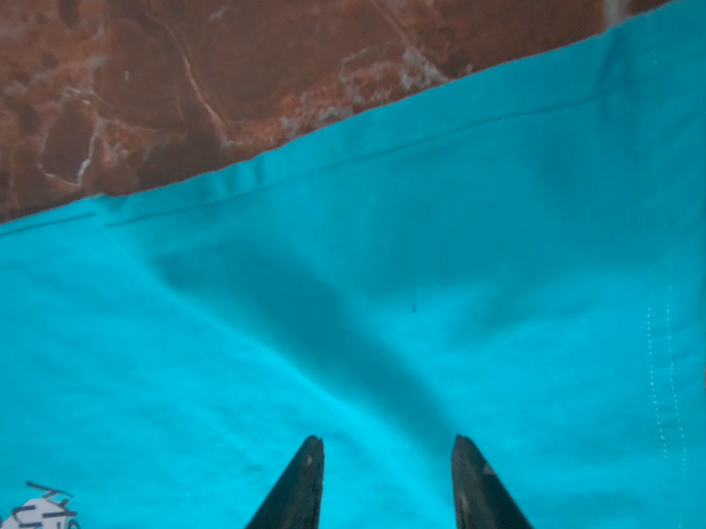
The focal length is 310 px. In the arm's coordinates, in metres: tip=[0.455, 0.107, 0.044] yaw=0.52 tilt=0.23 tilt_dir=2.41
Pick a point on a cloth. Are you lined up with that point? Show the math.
Cloth: pixel (440, 273)
Where the gripper would land: (387, 387)
Error right in the image ≈ 0.020 m
Error up in the image ≈ 0.044 m
Image right, in the arm's axes = (cos(yaw), sin(yaw)) = (cos(0.52), sin(0.52)) = (0.868, 0.497)
Image up, in the arm's axes = (-sin(yaw), cos(yaw)) = (-0.497, 0.868)
Move = error right × image right + error up × image up = 0.020 × (0.868, 0.497) + 0.044 × (-0.497, 0.868) = (-0.005, 0.048) m
Goal = tip + move = (0.455, 0.107) + (-0.005, 0.048) = (0.450, 0.155) m
Distance to move = √((-0.005)² + 0.048²) = 0.048 m
Lined up (within 0.02 m)? 0.048 ≥ 0.02, so no
